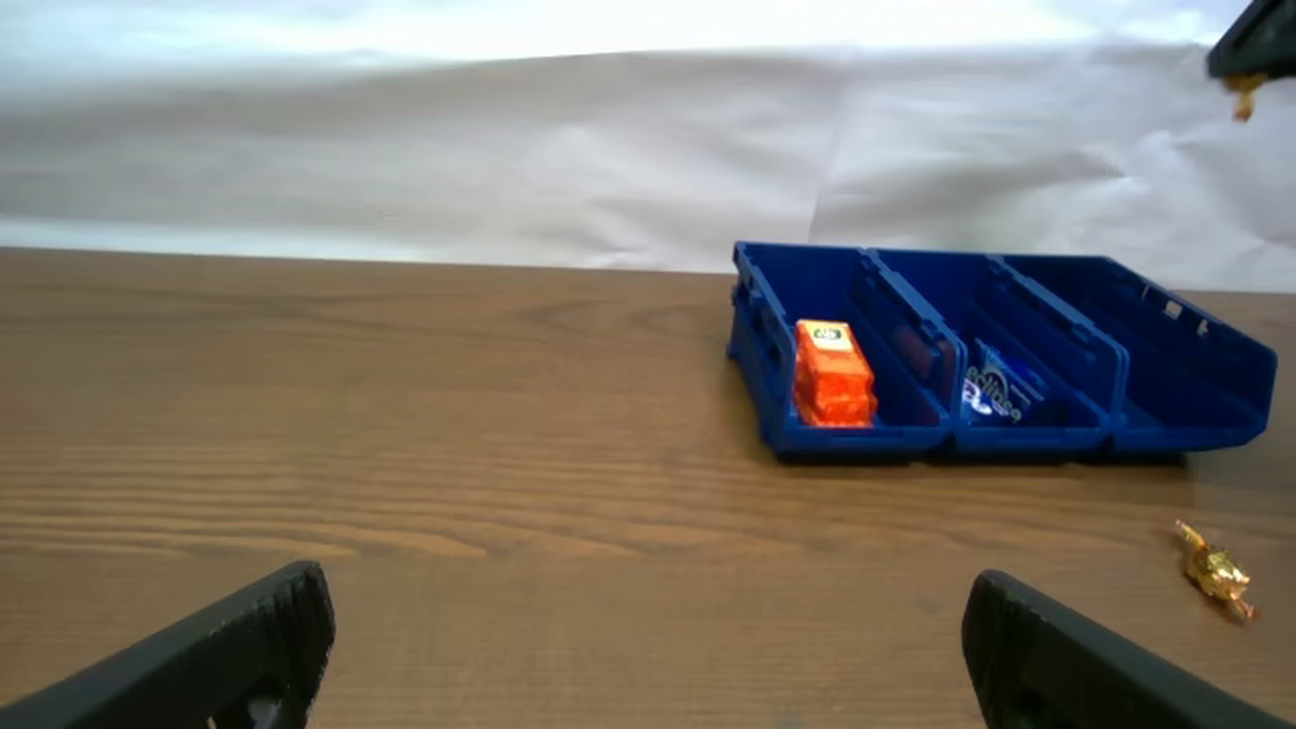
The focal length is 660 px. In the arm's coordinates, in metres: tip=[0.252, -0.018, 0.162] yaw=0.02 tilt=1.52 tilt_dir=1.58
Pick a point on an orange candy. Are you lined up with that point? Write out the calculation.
Orange candy: pixel (831, 375)
Where the gripper would land, going straight down: below the image
Offset right in the image ≈ 0.115 m
Offset up in the image ≈ 0.290 m
Image right, in the arm's axes = (cos(yaw), sin(yaw)) = (cos(0.02), sin(0.02)) = (1.000, 0.020)
Image up, in the arm's axes = (-sin(yaw), cos(yaw)) = (-0.020, 1.000)
Move = offset right × image right + offset up × image up = 0.115 × (1.000, 0.020) + 0.290 × (-0.020, 1.000) = (0.109, 0.292) m
Goal = tip + move = (0.252, -0.018) + (0.109, 0.292) = (0.361, 0.274) m
Length of the move = √(0.109² + 0.292²) = 0.312 m
Lined up (within 0.02 m)? 0.312 ≥ 0.02, so no
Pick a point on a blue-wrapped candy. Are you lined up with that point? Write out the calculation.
Blue-wrapped candy: pixel (995, 391)
Where the gripper would land, going straight down: below the image
Offset right in the image ≈ 0.227 m
Offset up in the image ≈ 0.307 m
Image right, in the arm's axes = (cos(yaw), sin(yaw)) = (cos(0.02), sin(0.02)) = (1.000, 0.020)
Image up, in the arm's axes = (-sin(yaw), cos(yaw)) = (-0.020, 1.000)
Move = offset right × image right + offset up × image up = 0.227 × (1.000, 0.020) + 0.307 × (-0.020, 1.000) = (0.221, 0.312) m
Goal = tip + move = (0.252, -0.018) + (0.221, 0.312) = (0.473, 0.294) m
Length of the move = √(0.221² + 0.312²) = 0.382 m
Lined up (within 0.02 m)? 0.382 ≥ 0.02, so no
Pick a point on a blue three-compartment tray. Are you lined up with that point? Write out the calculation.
Blue three-compartment tray: pixel (770, 365)
Where the gripper would land, going straight down: below the image
Offset right in the image ≈ 0.075 m
Offset up in the image ≈ 0.281 m
Image right, in the arm's axes = (cos(yaw), sin(yaw)) = (cos(0.02), sin(0.02)) = (1.000, 0.020)
Image up, in the arm's axes = (-sin(yaw), cos(yaw)) = (-0.020, 1.000)
Move = offset right × image right + offset up × image up = 0.075 × (1.000, 0.020) + 0.281 × (-0.020, 1.000) = (0.069, 0.283) m
Goal = tip + move = (0.252, -0.018) + (0.069, 0.283) = (0.321, 0.265) m
Length of the move = √(0.069² + 0.283²) = 0.291 m
Lined up (within 0.02 m)? 0.291 ≥ 0.02, so no
